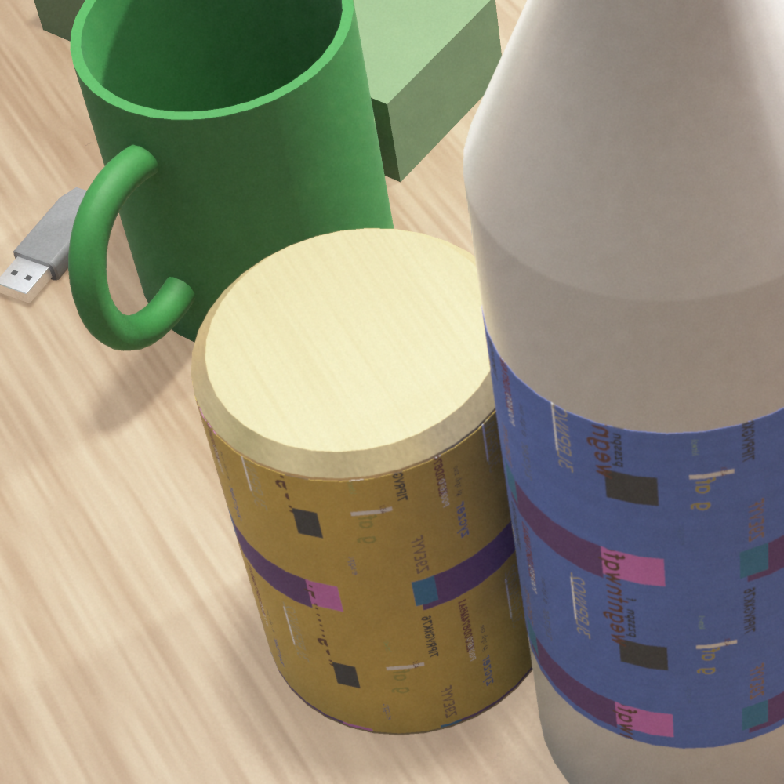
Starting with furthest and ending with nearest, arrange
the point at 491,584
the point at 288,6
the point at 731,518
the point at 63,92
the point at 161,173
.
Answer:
the point at 63,92 → the point at 288,6 → the point at 161,173 → the point at 491,584 → the point at 731,518

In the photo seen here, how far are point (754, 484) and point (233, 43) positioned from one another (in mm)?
281

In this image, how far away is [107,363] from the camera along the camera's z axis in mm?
645

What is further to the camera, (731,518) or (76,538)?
(76,538)

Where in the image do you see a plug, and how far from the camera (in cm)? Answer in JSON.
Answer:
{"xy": [42, 250], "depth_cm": 66.7}

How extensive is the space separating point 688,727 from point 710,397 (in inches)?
4.35

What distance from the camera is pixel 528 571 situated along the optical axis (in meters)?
0.480

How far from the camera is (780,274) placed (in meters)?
0.382

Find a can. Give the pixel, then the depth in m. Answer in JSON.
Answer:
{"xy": [368, 477], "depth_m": 0.468}

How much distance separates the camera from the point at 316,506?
47.7 centimetres

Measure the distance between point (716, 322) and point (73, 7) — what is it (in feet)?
1.291

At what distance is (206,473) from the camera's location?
2.010ft

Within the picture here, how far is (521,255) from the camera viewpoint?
391 mm

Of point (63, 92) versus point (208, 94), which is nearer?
point (208, 94)

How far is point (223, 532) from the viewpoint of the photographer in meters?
0.598

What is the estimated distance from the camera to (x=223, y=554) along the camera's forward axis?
0.594m

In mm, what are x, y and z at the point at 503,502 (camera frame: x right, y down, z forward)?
(25, 25, 499)

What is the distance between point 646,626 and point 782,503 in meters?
0.044

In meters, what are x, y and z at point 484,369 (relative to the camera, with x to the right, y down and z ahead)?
(0.020, -0.005, 0.478)
